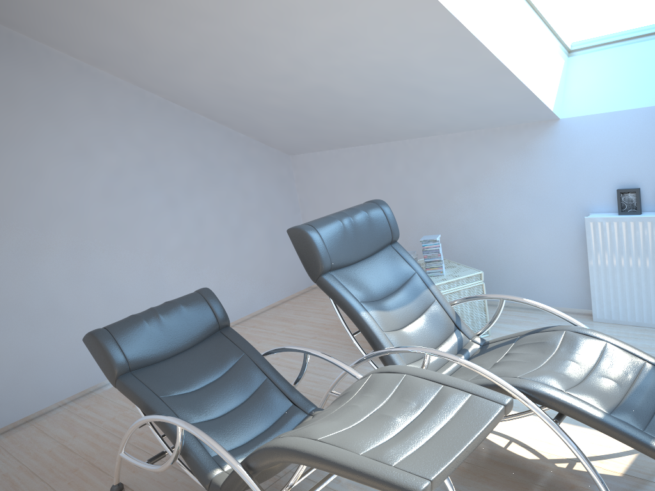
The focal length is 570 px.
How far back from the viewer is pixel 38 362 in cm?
429

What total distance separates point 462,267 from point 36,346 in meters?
3.29

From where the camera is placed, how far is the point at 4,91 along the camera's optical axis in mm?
4089

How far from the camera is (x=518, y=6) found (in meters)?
3.60

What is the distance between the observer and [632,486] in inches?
97.3

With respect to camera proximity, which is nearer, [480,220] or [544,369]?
[544,369]

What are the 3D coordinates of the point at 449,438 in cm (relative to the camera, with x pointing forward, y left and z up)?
(187, -40, -64)

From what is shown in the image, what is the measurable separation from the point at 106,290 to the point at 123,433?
4.36 feet

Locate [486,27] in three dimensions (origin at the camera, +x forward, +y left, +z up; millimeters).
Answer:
(3304, -926, 1272)

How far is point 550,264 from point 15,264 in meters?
4.05

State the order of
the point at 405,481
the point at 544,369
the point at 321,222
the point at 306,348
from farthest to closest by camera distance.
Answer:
the point at 321,222
the point at 306,348
the point at 544,369
the point at 405,481

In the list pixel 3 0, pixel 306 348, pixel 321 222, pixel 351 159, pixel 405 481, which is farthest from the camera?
pixel 351 159

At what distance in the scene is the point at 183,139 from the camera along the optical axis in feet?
16.9

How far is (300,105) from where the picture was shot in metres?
4.66

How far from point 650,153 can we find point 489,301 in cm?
175

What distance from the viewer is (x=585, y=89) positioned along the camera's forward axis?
403cm

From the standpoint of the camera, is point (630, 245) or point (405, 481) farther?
point (630, 245)

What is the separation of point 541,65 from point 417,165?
1448 mm

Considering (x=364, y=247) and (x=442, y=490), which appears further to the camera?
(x=364, y=247)

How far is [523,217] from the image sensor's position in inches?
177

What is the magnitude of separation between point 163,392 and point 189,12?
225cm

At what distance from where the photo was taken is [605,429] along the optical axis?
2201 mm

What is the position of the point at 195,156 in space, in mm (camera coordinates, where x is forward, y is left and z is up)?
(5251, 1223, 820)
